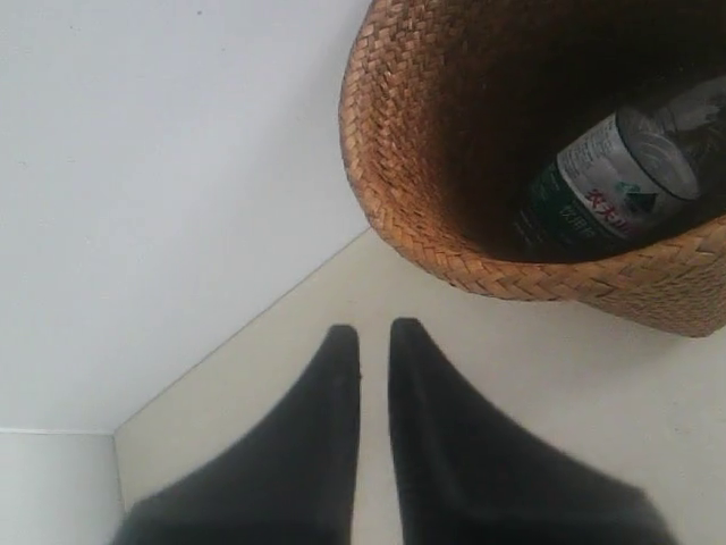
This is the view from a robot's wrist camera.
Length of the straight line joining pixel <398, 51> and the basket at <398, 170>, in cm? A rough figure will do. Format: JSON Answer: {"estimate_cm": 8}
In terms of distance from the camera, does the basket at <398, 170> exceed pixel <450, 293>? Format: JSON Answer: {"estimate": false}
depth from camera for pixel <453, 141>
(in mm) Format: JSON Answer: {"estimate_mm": 413}
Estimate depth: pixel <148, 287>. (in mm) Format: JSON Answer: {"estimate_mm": 539}
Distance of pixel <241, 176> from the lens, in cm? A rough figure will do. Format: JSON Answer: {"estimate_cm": 47}
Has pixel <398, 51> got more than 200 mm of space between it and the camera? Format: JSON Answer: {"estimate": true}
